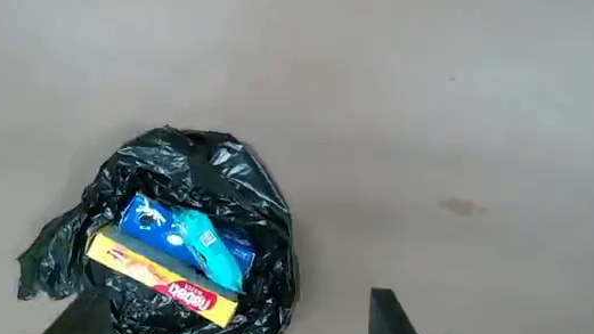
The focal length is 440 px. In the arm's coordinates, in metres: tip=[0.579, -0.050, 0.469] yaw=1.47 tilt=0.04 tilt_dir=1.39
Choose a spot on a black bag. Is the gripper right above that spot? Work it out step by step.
Black bag: pixel (206, 171)
Going straight down, the gripper lands at: (251, 144)
Gap right in the image ≈ -0.054 m
Gap up in the image ≈ -0.023 m
Image right, in the arm's axes = (cos(yaw), sin(yaw)) = (cos(1.47), sin(1.47)) = (0.101, 0.995)
Image up, in the arm's axes = (-sin(yaw), cos(yaw)) = (-0.995, 0.101)
Move = gap right * image right + gap up * image up = -0.054 * (0.101, 0.995) + (-0.023) * (-0.995, 0.101) = (0.017, -0.056) m
New position = tip + move = (0.579, -0.050) + (0.017, -0.056) = (0.596, -0.106) m
Length of the move = sqrt(0.017^2 + (-0.056)^2) = 0.059 m
Lined up (within 0.02 m)? 0.059 >= 0.02, so no
